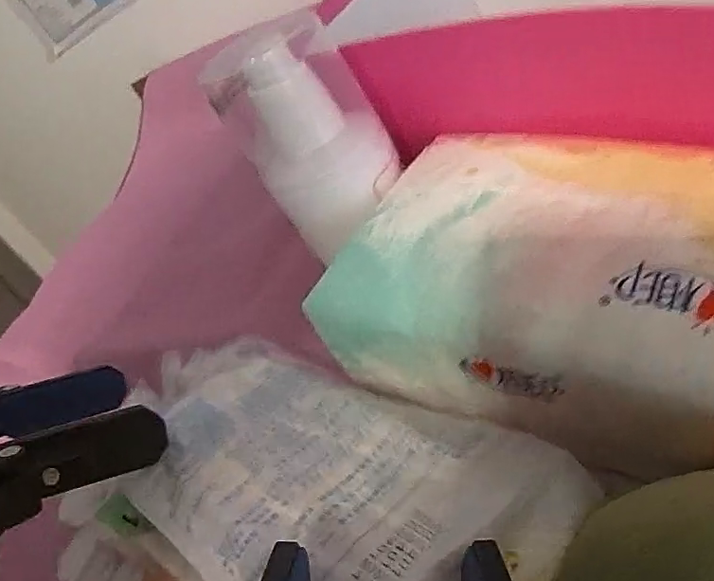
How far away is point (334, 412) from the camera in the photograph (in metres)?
0.16

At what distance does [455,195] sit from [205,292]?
0.582 ft

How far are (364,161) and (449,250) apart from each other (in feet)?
0.16

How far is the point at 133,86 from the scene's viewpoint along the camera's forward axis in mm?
592

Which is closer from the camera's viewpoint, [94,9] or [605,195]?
[605,195]

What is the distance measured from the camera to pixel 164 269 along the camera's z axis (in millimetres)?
352

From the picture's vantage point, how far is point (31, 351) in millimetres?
378

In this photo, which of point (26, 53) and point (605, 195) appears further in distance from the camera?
point (26, 53)

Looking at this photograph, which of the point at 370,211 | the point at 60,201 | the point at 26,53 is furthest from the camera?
the point at 60,201

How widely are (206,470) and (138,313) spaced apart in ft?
0.63

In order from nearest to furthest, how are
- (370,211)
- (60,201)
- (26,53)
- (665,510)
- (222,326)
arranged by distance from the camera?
(665,510) → (370,211) → (222,326) → (26,53) → (60,201)

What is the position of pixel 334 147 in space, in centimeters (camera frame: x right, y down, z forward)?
(-0.7, -4.5, 18.1)

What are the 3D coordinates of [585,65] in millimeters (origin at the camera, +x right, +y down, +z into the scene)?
(64, -69, 153)

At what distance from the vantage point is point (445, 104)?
0.19 meters

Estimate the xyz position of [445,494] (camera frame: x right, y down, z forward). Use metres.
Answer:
(0.020, 0.047, 0.127)

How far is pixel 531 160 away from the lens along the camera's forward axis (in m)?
0.17

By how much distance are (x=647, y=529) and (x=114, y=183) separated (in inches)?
36.20

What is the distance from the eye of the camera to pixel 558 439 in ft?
0.47

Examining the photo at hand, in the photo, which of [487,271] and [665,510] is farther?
[487,271]

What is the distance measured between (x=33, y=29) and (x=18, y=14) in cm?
3.3

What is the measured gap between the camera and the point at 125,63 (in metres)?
0.61

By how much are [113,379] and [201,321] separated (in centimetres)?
7.5

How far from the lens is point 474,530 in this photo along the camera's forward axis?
0.12 meters
